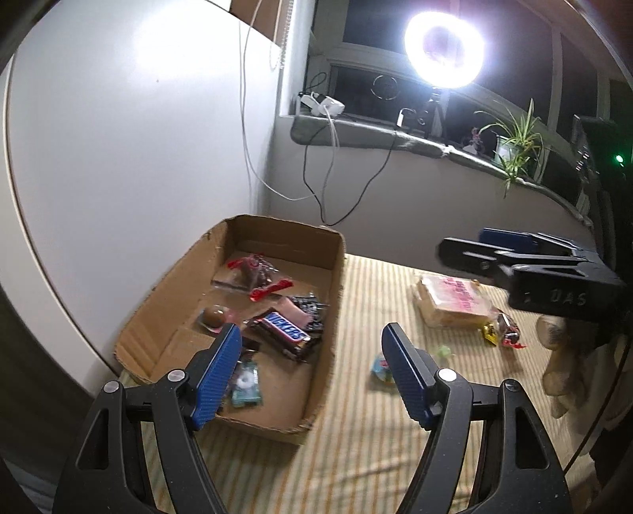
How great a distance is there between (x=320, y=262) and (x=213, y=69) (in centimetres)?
32.8

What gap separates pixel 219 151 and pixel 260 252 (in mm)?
182

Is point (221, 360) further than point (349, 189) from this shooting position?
No

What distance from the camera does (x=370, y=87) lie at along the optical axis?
1.09 meters

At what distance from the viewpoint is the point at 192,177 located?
0.29 m

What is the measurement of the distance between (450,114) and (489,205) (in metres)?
0.82

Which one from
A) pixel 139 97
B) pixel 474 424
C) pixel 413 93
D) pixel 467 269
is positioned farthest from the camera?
pixel 413 93

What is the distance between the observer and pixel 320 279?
13.05 inches

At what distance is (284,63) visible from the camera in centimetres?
47.3

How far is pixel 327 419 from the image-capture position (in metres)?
0.18

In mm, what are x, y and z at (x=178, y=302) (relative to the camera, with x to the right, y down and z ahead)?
(-144, 43, 233)

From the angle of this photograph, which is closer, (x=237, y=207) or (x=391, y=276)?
(x=391, y=276)

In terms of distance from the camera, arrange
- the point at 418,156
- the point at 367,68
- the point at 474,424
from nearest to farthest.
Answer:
the point at 474,424
the point at 418,156
the point at 367,68

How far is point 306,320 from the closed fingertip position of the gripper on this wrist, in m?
0.13

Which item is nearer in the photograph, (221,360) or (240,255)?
(221,360)

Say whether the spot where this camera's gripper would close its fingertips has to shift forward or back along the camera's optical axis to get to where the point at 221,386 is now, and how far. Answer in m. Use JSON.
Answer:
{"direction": "back", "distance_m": 0.052}

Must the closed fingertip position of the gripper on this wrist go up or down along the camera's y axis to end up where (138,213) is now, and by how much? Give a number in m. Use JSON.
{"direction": "up", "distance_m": 0.086}

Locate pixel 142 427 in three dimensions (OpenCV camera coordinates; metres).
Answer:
(-0.148, 0.145, 0.137)

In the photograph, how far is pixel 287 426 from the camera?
0.17 metres

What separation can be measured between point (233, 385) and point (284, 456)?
77 mm

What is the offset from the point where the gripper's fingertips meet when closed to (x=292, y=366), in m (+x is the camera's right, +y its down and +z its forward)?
(-0.018, 0.065, 0.087)

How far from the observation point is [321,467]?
144mm

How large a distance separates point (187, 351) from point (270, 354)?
86 mm

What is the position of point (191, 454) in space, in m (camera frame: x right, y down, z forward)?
(-0.029, 0.046, 0.039)

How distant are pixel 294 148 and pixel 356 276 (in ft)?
1.40

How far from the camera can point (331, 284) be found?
0.32m

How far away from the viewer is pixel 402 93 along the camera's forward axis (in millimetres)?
1077
